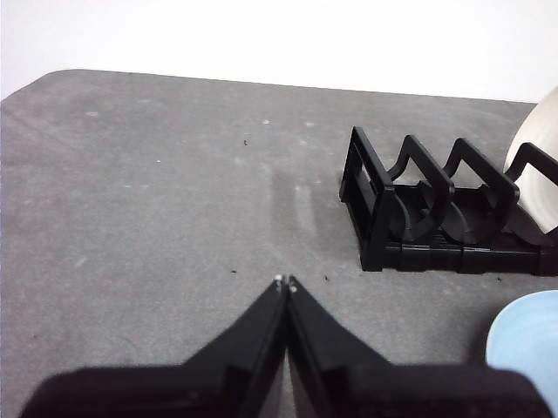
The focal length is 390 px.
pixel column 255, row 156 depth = 47.6 centimeters
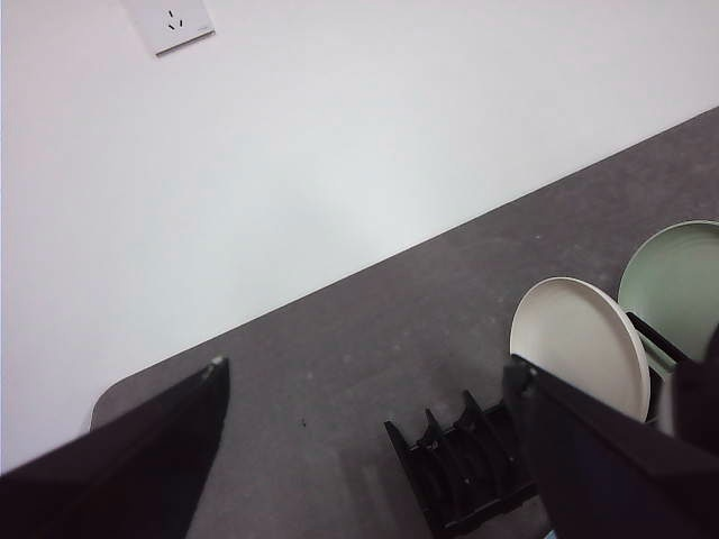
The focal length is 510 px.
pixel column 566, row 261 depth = 83.3 centimeters
